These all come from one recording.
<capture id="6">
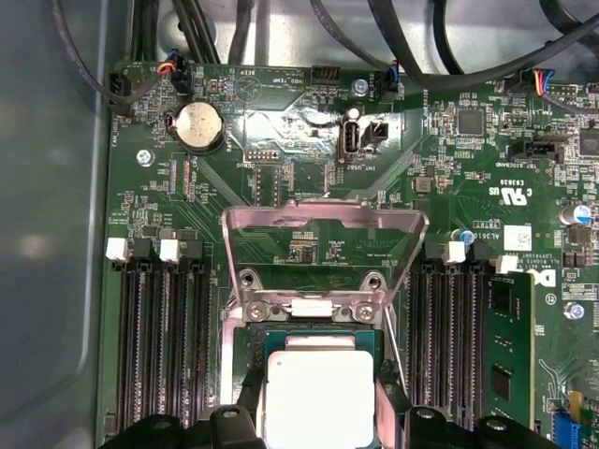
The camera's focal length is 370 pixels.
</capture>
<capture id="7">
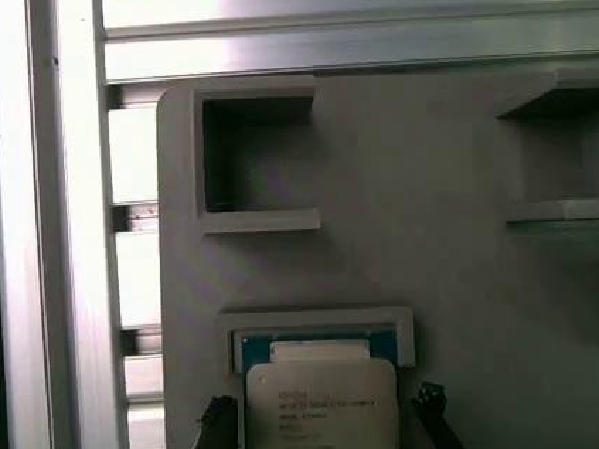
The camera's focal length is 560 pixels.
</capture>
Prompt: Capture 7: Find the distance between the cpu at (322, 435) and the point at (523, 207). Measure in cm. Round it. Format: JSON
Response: {"value_cm": 9}

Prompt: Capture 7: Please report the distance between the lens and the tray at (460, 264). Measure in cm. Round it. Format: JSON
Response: {"value_cm": 18}

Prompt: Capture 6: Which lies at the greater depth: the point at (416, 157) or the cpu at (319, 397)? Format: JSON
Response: {"value": "point at (416, 157)"}

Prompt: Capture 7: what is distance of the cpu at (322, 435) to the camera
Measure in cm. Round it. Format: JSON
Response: {"value_cm": 16}

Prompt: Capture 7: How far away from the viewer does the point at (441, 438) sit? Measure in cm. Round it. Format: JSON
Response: {"value_cm": 13}

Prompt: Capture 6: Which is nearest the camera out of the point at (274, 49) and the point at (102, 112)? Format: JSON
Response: {"value": "point at (102, 112)"}

